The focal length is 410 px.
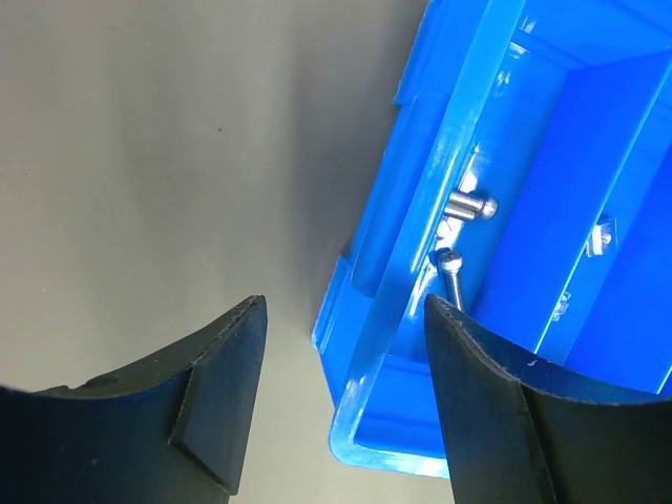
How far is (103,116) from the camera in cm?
17.7

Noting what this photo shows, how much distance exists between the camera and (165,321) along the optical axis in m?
0.21

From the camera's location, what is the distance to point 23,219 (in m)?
0.18

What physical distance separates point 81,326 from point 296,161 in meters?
0.13

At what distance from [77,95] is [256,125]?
0.249ft

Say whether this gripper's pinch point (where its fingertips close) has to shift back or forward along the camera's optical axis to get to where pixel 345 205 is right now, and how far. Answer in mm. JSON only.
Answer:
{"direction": "forward", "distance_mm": 61}

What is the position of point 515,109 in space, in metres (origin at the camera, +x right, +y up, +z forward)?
(0.090, 0.074, 0.211)

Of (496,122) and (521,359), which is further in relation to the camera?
(496,122)

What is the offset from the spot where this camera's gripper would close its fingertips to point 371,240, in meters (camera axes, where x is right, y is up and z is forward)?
(0.010, 0.023, -0.004)

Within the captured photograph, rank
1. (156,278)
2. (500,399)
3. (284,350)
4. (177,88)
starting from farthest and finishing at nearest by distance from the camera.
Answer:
(284,350) > (156,278) > (177,88) > (500,399)

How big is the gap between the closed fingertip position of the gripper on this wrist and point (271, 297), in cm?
7.6

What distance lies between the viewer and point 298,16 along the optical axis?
0.599 feet

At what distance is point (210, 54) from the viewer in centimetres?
17.9

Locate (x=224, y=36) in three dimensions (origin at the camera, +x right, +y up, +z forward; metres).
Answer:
(-0.052, 0.095, 0.179)

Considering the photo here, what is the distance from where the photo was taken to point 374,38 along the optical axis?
0.629 feet

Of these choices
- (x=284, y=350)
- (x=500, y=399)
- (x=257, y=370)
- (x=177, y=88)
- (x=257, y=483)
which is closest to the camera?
(x=500, y=399)

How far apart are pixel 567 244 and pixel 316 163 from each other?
12.3cm

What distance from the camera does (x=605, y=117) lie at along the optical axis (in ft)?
0.59

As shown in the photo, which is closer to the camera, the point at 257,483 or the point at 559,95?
the point at 559,95

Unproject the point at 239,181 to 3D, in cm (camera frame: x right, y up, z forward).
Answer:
(-4.9, 3.4, 19.6)

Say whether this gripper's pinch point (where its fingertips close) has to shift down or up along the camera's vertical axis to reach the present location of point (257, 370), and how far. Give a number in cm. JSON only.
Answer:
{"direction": "down", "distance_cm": 2.0}

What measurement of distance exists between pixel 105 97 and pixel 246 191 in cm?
7.1

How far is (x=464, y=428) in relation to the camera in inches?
3.88

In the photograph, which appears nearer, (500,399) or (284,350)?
(500,399)

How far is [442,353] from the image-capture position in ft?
0.39

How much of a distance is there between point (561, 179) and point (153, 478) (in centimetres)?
20.1

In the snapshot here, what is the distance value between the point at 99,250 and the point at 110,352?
5.3cm
